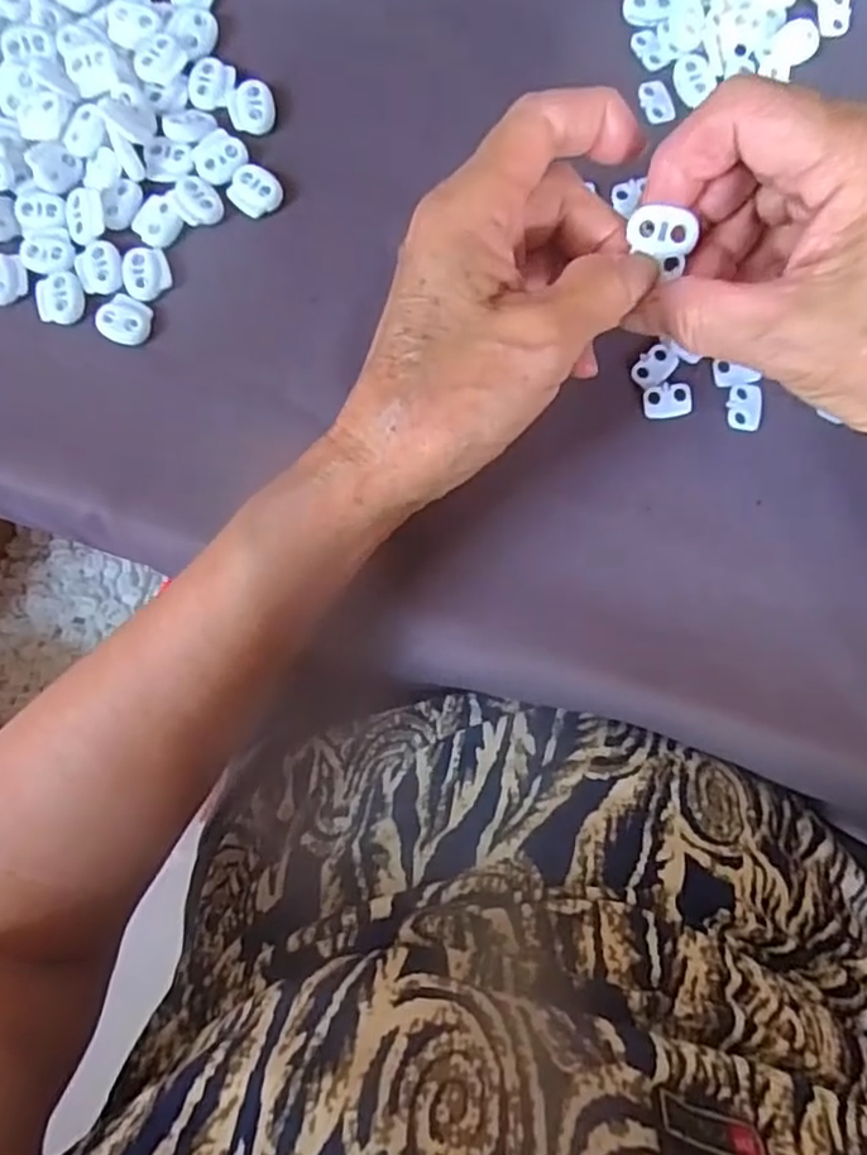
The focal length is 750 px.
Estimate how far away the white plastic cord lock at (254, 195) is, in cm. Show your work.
Edge pixels: (235, 171), (275, 211)
Physical size ≈ 2.4 cm
Size in pixels = √((275 - 235)² + (211 - 171)²) = 57 px
Depth = focal length · physical size / size in pixels = 750 · 2.4 / 57 = 31.6 cm
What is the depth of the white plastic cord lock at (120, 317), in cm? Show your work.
Edge pixels: (94, 319), (153, 319)
Physical size ≈ 2.4 cm
Size in pixels = 153 - 94 = 59 px
Depth = focal length · physical size / size in pixels = 750 · 2.4 / 59 = 30.5 cm
